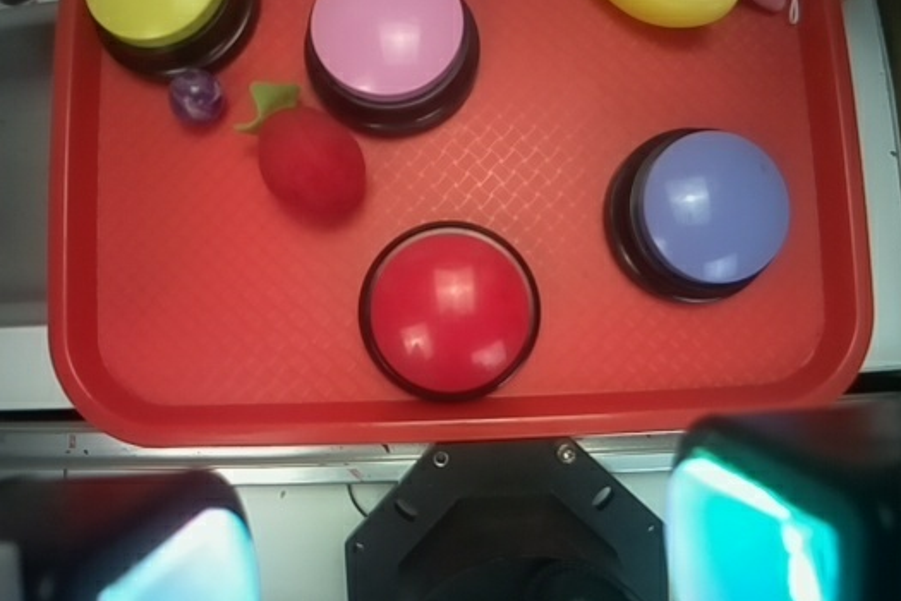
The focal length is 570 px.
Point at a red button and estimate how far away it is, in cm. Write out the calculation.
Location: (447, 308)
Opposite edges: (381, 366), (518, 257)
Apparent span = √((518 − 381)² + (366 − 257)²) = 175 px
Actual span ≈ 7.8 cm
Depth = focal length × actual span / apparent span = 570 × 7.8 / 175 = 25.4 cm
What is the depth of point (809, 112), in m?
0.295
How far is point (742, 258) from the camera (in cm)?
25.4
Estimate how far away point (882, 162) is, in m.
0.308
